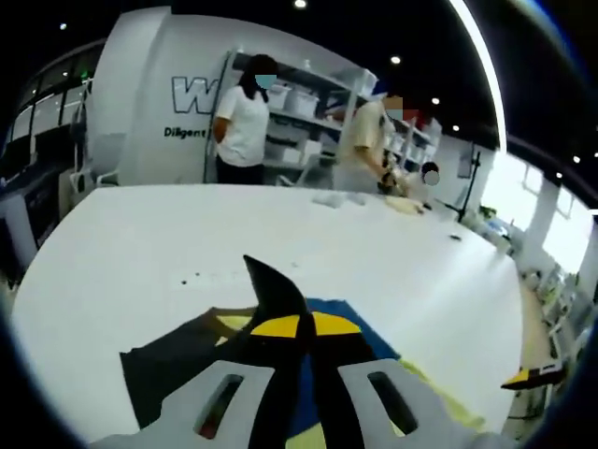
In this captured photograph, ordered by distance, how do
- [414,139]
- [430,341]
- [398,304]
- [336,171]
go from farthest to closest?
[414,139], [336,171], [398,304], [430,341]

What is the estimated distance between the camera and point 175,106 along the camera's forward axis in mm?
1620

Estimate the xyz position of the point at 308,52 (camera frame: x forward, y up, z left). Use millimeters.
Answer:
(2057, 2445, -81)

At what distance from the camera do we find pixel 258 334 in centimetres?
8.2

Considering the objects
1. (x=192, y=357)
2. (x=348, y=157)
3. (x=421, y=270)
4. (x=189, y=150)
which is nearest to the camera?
(x=192, y=357)

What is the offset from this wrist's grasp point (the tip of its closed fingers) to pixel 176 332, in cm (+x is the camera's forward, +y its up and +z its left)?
(7.4, -9.6, 16.9)

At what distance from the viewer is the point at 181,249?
0.369 m

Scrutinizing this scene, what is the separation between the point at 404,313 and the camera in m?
0.333

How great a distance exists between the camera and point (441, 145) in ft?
13.917

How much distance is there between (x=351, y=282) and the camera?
15.92 inches

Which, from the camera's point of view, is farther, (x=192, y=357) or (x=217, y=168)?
(x=217, y=168)

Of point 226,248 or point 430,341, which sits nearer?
point 430,341

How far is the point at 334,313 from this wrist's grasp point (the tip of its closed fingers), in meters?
0.215

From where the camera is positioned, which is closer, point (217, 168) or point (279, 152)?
point (217, 168)

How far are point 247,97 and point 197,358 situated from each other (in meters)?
1.392

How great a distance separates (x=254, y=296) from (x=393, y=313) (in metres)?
0.265

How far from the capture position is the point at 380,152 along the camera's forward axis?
134.4cm

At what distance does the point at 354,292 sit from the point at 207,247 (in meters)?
0.328

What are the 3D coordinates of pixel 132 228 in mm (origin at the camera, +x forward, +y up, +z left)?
(370, -12, 439)

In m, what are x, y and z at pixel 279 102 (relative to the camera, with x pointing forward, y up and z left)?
(1.716, 1.217, 0.233)

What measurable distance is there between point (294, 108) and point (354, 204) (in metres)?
1.418

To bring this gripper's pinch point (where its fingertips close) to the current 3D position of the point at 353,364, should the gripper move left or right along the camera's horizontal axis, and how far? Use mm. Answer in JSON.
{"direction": "right", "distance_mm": 21}

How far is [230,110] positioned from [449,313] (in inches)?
57.78

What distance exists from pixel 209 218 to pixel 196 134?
6.618ft

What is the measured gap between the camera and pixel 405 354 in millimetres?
241

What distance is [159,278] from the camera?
278 mm

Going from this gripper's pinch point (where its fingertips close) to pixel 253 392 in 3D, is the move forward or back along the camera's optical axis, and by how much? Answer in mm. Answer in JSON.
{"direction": "back", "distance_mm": 80}
